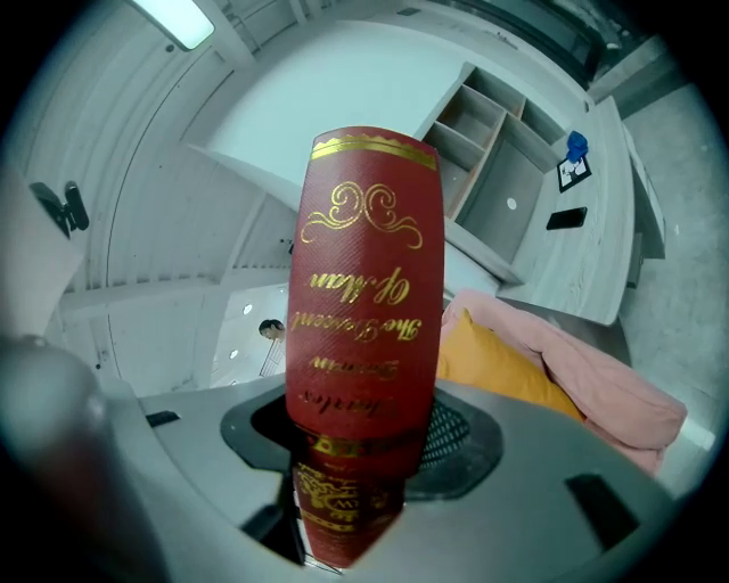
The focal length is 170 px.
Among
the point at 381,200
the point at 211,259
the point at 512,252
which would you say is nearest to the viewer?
the point at 381,200

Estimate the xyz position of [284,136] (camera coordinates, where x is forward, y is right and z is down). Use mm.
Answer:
(591, -361, -698)

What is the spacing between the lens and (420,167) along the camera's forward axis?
65 millimetres

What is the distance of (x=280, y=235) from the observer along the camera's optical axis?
267.5cm

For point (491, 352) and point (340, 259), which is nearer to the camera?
point (340, 259)

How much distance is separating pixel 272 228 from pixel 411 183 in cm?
286.8

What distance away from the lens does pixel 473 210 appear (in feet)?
1.861

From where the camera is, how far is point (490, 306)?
0.456 m

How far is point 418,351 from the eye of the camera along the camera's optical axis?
0.215 feet

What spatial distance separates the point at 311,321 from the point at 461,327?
52.3 cm

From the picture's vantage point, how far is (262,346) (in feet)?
15.874

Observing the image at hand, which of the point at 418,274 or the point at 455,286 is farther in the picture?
the point at 455,286

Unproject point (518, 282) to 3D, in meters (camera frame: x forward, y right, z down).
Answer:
(0.472, 0.537, -0.018)

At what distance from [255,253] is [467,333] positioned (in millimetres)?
2807

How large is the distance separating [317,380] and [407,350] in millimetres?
37

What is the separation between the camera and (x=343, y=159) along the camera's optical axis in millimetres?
57

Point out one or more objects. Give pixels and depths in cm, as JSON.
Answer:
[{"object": "book", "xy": [365, 284], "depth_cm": 5.8}]

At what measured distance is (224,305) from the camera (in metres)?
1.973
